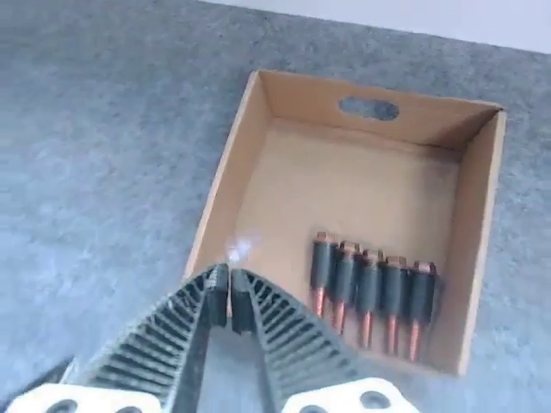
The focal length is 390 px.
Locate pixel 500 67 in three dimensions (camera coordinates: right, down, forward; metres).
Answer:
(0.208, -0.118, 0.352)

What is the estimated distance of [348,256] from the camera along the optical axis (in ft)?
1.007

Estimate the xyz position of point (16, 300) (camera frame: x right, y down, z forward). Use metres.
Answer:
(-0.228, 0.092, 0.354)

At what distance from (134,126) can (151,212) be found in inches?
3.73

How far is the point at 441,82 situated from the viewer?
356 mm

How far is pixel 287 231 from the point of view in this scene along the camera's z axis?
33.5 cm

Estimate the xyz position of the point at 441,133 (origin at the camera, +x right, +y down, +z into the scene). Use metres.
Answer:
(0.144, -0.055, 0.328)

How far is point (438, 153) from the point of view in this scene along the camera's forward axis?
334 millimetres

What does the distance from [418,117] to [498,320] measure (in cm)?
16.5

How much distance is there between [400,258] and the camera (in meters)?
0.304

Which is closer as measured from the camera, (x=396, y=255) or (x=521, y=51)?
(x=396, y=255)

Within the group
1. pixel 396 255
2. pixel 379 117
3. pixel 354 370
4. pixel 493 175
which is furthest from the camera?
pixel 379 117

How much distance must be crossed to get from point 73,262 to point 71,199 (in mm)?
63

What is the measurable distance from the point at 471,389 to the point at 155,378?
0.276 meters

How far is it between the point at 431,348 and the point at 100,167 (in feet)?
1.082

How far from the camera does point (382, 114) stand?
35.4 centimetres

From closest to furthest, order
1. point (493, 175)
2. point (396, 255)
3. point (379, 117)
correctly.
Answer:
point (493, 175), point (396, 255), point (379, 117)

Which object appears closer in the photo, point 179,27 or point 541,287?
point 541,287

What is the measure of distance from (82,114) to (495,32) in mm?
404

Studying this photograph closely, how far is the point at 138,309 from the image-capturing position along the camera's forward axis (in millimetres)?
334

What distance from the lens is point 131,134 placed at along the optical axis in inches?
15.34

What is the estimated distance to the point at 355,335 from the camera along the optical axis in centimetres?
29.9
